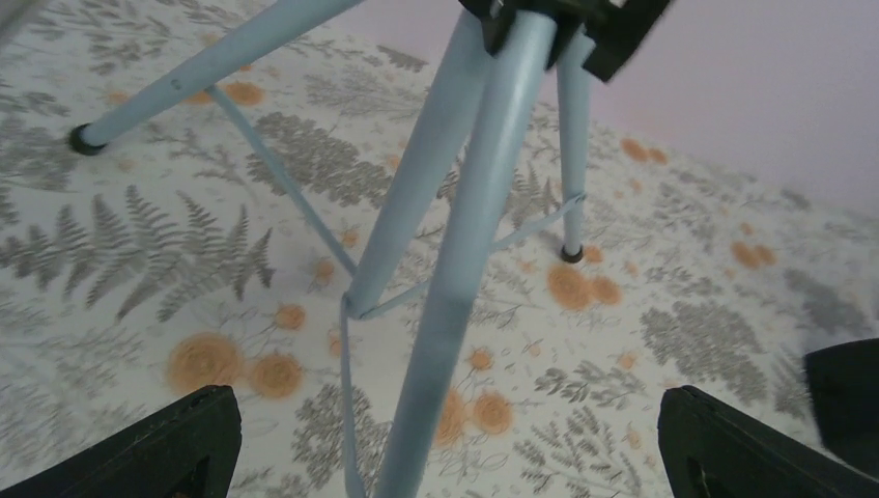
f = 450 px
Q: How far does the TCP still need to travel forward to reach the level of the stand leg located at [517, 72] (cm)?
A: ~3.9 centimetres
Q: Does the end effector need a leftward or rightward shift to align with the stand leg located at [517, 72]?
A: right
